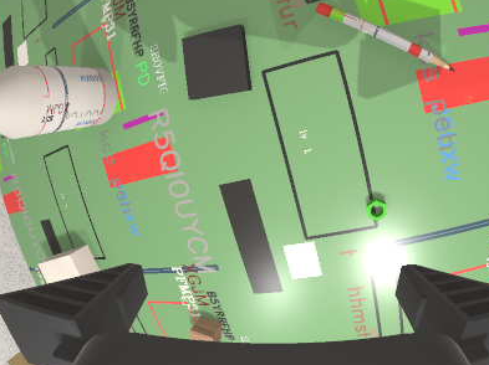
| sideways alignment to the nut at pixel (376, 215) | Right: 0.071 metres |
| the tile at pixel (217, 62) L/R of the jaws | Left |
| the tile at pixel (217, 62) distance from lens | 0.205 metres |
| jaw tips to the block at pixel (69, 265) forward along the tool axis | 0.139 metres |
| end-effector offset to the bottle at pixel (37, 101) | Left: 0.153 metres, up: 0.070 metres and forward: 0.074 metres |
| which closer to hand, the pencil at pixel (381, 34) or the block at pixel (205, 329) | The pencil |
